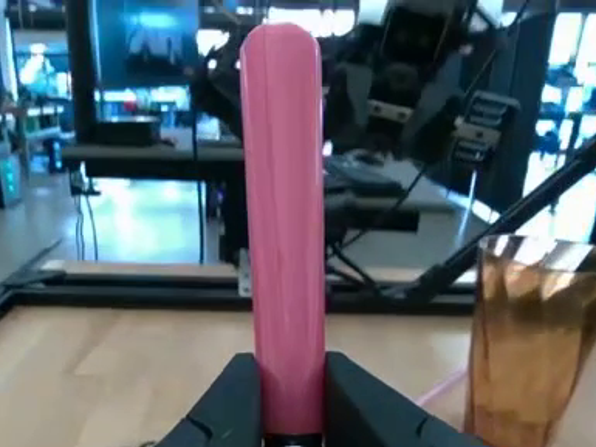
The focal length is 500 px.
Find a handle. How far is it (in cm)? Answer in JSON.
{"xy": [280, 232], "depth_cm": 9.4}
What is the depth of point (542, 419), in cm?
35.9
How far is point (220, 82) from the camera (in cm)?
59.8
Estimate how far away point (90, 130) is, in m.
1.012
